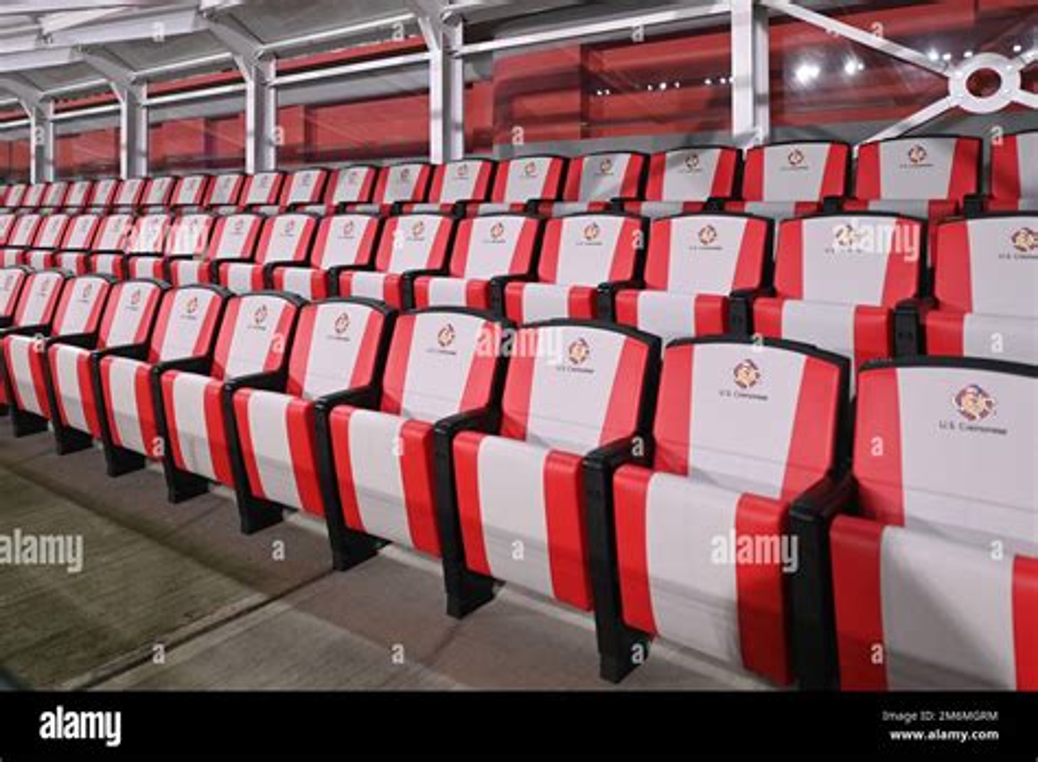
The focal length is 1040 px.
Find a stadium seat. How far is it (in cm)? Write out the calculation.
Pixel: (717, 504)
Edges: (616, 679), (774, 342)
Size in the image = √((774 − 616)² + (679 − 342)²) = 372 px
Physical size ≈ 88.0 cm
Distance from the camera = focal length × physical size / size in the image = 1040 × 88.0 / 372 = 246.0 cm
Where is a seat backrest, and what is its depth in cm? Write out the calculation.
Pixel: (750, 412)
Edges: (658, 408), (839, 419)
Size in the image = √((839 − 658)² + (419 − 408)²) = 181 px
Physical size ≈ 45.9 cm
Distance from the camera = focal length × physical size / size in the image = 1040 × 45.9 / 181 = 263.7 cm
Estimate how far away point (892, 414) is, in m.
2.404
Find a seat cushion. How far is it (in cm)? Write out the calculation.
Pixel: (706, 568)
Edges: (623, 467), (791, 677)
Size in the image = √((791 − 623)² + (677 − 467)²) = 269 px
Physical size ≈ 60.2 cm
Distance from the camera = focal length × physical size / size in the image = 1040 × 60.2 / 269 = 232.7 cm
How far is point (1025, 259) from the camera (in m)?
3.210
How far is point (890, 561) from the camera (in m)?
2.054
